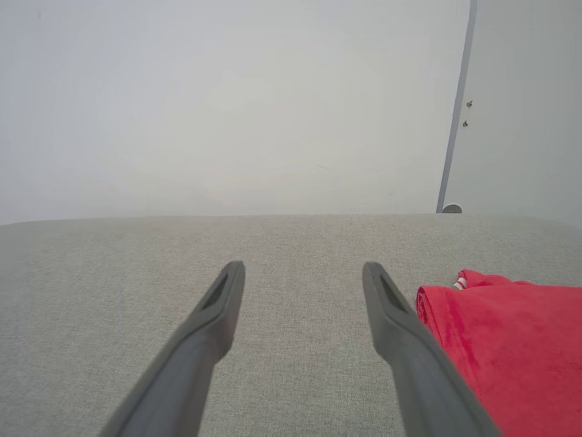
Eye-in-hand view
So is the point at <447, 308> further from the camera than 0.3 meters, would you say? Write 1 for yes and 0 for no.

0

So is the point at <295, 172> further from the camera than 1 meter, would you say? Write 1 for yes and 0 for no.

0

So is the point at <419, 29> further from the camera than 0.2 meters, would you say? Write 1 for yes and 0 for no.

1

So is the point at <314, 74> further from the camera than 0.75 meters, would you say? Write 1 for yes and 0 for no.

0

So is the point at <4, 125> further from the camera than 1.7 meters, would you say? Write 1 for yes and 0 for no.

0

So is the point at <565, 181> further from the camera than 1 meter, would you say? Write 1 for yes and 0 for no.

0

